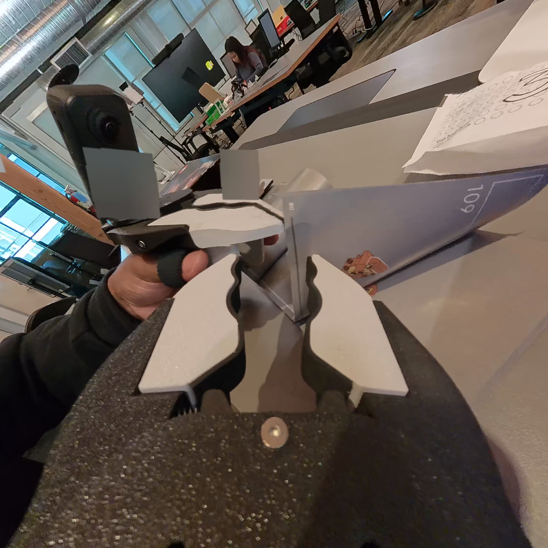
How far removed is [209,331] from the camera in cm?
7.8

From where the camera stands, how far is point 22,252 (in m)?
4.042

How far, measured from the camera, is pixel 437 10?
2.504 m

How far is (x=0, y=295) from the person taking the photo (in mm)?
2548

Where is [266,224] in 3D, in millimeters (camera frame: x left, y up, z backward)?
(4, 29, -133)

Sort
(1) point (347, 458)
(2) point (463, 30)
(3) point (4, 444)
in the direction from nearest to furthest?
(1) point (347, 458)
(3) point (4, 444)
(2) point (463, 30)

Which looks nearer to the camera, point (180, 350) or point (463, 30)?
point (180, 350)

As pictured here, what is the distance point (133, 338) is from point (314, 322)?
0.061 metres

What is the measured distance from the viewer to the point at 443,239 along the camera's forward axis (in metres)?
0.140

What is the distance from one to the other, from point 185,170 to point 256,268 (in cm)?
41.9

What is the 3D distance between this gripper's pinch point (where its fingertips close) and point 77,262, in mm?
3900

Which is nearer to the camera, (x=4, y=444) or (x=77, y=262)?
(x=4, y=444)

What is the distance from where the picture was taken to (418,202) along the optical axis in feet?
0.416

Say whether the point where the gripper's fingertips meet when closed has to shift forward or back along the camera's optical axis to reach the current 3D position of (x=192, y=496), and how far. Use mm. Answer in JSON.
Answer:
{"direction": "back", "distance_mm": 103}

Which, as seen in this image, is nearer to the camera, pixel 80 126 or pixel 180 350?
pixel 180 350

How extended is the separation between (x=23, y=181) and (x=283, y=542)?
3.216 m

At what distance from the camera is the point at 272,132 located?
1.853 ft

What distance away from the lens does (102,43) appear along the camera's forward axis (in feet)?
15.536

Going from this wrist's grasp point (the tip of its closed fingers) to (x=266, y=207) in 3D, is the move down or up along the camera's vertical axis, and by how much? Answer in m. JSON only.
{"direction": "up", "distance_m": 0.031}

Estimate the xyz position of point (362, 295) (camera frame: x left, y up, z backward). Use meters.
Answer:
(-0.037, -0.009, -0.096)

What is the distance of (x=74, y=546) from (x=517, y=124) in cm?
24.8

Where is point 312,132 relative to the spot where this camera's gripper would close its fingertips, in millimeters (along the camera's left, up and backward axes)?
(-69, 245, -271)

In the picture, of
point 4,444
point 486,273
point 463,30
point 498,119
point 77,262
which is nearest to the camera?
point 486,273

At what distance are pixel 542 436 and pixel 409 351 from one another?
0.077m

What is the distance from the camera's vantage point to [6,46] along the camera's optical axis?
322.4cm

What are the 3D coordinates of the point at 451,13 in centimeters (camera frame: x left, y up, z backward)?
(-174.4, 256.1, -226.1)

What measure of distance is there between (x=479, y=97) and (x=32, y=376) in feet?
1.742
